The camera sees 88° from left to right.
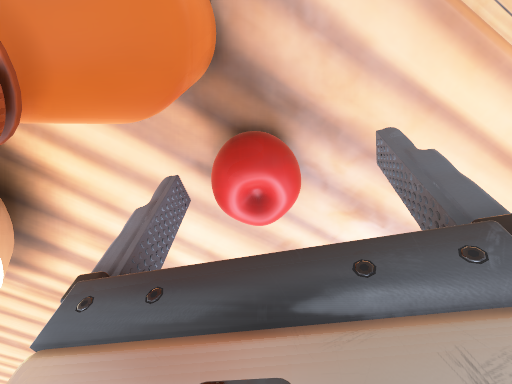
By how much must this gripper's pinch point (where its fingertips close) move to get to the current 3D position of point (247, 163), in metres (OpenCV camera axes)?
(-0.015, -0.001, -0.016)

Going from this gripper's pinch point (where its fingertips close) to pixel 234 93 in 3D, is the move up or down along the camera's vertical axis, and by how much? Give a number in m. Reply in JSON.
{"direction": "up", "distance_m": 0.048}

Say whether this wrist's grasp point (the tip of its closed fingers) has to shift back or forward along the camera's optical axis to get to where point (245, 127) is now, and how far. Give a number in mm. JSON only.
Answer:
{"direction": "forward", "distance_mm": 24}

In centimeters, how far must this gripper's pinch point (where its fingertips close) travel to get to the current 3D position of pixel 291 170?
1.3

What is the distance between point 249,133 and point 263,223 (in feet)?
0.172

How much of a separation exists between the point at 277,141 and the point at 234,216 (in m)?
0.049

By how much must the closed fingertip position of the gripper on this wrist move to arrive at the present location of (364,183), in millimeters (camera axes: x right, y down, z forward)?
(70, 7, 43)

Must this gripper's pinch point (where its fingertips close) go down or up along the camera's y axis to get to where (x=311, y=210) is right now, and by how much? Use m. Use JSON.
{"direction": "down", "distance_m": 0.028}

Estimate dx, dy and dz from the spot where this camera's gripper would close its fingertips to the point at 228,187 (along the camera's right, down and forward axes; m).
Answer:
(-0.025, 0.011, -0.012)

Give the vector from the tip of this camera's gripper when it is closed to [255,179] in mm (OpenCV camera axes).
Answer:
(-10, 7, -16)

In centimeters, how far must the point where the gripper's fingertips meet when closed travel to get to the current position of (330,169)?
5.8

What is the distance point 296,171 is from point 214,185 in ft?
0.153

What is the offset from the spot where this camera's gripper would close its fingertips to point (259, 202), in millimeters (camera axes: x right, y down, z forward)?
(-8, 19, -1)

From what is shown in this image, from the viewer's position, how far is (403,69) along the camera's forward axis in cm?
15.2

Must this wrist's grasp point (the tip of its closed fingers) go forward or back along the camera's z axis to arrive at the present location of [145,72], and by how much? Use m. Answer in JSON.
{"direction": "back", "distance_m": 0.069}

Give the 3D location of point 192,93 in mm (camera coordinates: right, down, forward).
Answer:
(-40, -62, 166)

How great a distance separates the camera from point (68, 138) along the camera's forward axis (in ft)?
0.616

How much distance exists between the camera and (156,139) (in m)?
0.185

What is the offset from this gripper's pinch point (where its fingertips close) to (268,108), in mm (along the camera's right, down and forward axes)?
(-2, -40, 16)

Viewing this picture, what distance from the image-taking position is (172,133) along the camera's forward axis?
181 mm
